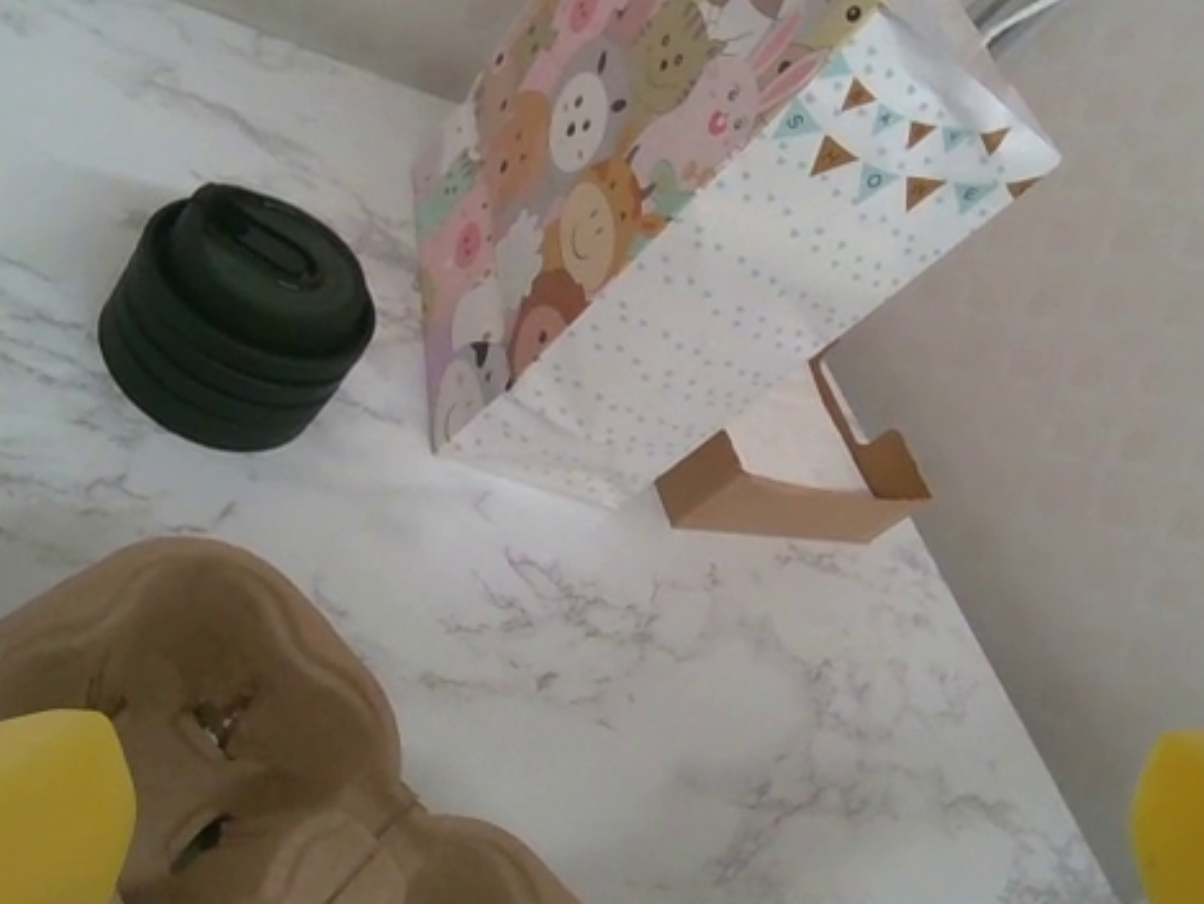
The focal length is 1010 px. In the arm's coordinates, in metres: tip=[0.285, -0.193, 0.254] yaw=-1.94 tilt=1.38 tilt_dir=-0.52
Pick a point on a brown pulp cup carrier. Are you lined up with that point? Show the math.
Brown pulp cup carrier: at (293, 887)
Going straight down, the gripper lands: below the image
Gap right in the image ≈ 0.039 m
Gap up in the image ≈ 0.060 m
Image right, in the arm's axes = (cos(yaw), sin(yaw)) = (cos(-1.94), sin(-1.94)) = (-0.361, -0.933)
Image up, in the arm's axes = (-sin(yaw), cos(yaw)) = (0.933, -0.361)
Move = gap right × image right + gap up × image up = 0.039 × (-0.361, -0.933) + 0.060 × (0.933, -0.361) = (0.042, -0.058) m
New position = tip + move = (0.285, -0.193) + (0.042, -0.058) = (0.327, -0.251) m
Distance to move = √(0.042² + (-0.058)²) = 0.072 m
Lined up (within 0.02 m)? 0.072 ≥ 0.02, so no
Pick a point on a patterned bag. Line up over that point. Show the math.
Patterned bag: at (743, 119)
Going straight down, the gripper lands: below the image
Gap right in the image ≈ 0.070 m
Gap up in the image ≈ 0.290 m
Image right, in the arm's axes = (cos(yaw), sin(yaw)) = (cos(-1.94), sin(-1.94)) = (-0.361, -0.933)
Image up, in the arm's axes = (-sin(yaw), cos(yaw)) = (0.933, -0.361)
Move = gap right × image right + gap up × image up = 0.070 × (-0.361, -0.933) + 0.290 × (0.933, -0.361) = (0.245, -0.170) m
New position = tip + move = (0.285, -0.193) + (0.245, -0.170) = (0.530, -0.363) m
Distance to move = √(0.245² + (-0.170)²) = 0.298 m
Lined up before the move (within 0.02 m)? 0.298 ≥ 0.02, so no
